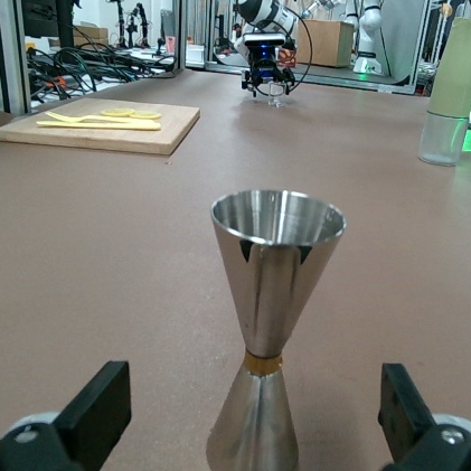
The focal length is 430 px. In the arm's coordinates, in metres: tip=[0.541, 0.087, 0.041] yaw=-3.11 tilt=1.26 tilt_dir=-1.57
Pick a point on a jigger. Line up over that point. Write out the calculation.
Jigger: at (266, 327)
Where the gripper would land: (257, 371)
Offset right in the picture ~ 0.002 m
Offset up in the picture ~ -0.003 m
Picture right, in the arm's axes = (cos(yaw), sin(yaw)) = (cos(-3.11), sin(-3.11)) = (-1.000, -0.032)
Picture up, in the arm's axes = (-sin(yaw), cos(yaw)) = (0.032, -1.000)
Move = offset right * picture right + offset up * picture up = 0.002 * (-1.000, -0.032) + (-0.003) * (0.032, -1.000) = (-0.002, 0.003) m
New position = tip + move = (0.541, 0.087) + (-0.002, 0.003) = (0.539, 0.090) m
Length of the move = sqrt((-0.002)**2 + 0.003**2) = 0.004 m
Lined up to begin with (within 0.02 m)? 0.004 < 0.02, so yes
